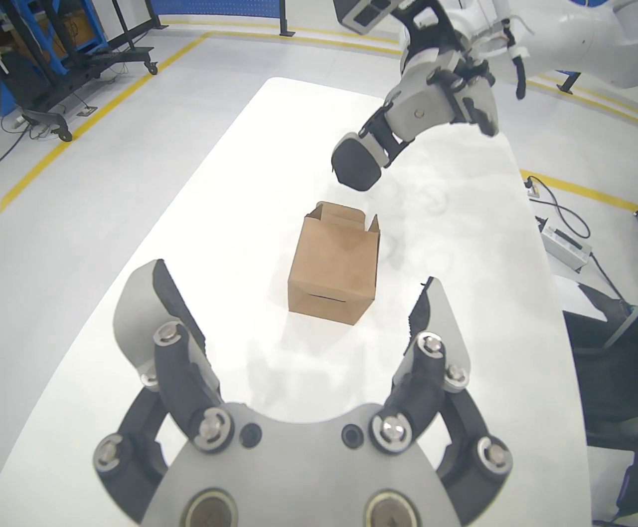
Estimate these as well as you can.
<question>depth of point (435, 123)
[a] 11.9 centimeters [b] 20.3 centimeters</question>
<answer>b</answer>
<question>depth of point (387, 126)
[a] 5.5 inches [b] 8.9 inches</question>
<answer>b</answer>
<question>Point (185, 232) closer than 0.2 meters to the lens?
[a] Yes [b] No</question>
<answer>b</answer>
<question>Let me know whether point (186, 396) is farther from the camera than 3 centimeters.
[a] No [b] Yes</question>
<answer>b</answer>
